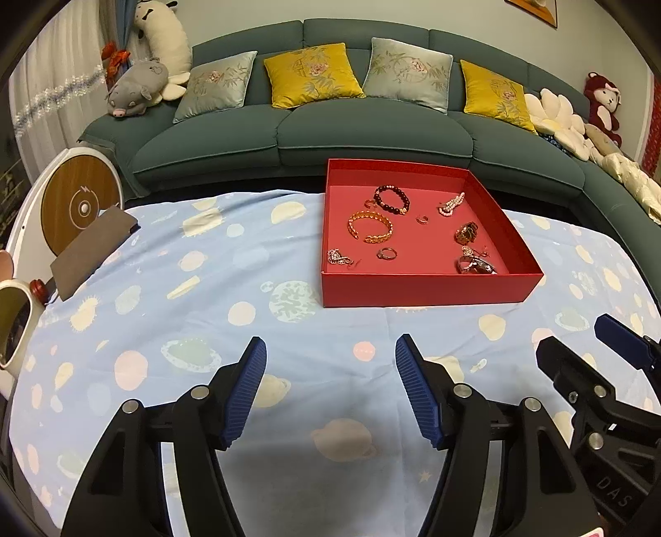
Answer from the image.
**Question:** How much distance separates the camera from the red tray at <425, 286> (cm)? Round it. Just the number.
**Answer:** 22

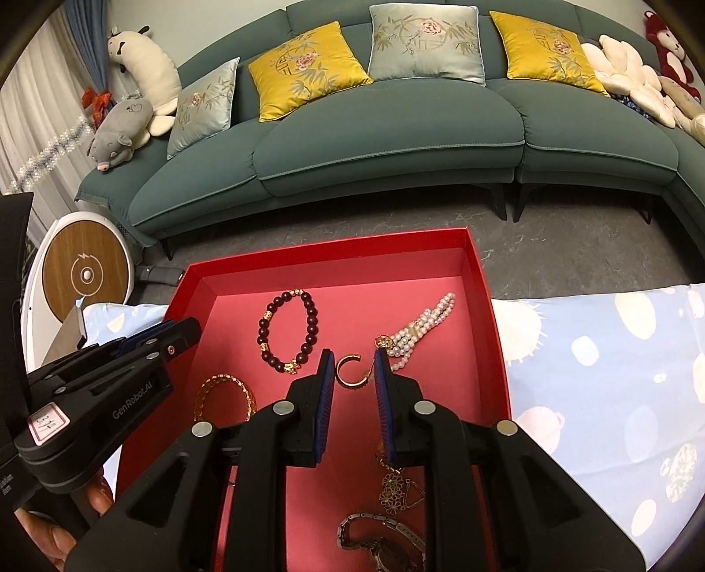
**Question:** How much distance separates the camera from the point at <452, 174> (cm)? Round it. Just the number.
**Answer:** 61

